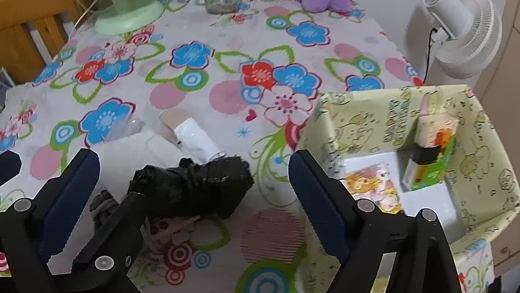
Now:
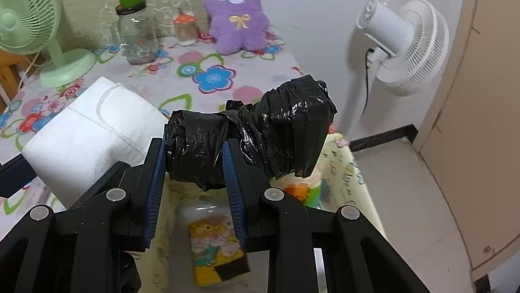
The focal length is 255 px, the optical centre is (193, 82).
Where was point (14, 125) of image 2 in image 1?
[67, 74]
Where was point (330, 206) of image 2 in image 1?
[455, 159]
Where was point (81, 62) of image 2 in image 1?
[148, 9]
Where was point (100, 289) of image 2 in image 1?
on the gripper
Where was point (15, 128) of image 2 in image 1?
[69, 77]
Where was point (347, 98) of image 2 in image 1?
hidden
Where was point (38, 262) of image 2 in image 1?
on the gripper
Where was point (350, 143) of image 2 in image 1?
hidden
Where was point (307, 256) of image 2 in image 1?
on the gripper
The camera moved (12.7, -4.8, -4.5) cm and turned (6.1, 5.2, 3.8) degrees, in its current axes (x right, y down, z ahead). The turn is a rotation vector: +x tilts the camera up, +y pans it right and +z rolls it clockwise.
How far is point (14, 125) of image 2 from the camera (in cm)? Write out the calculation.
Match in image 1: (67, 74)
Lens distortion: too large to triangulate
Depth ≈ 46.0 cm
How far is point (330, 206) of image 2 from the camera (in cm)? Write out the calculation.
Match in image 1: (455, 159)
Lens distortion: too large to triangulate
Depth ≈ 20.7 cm
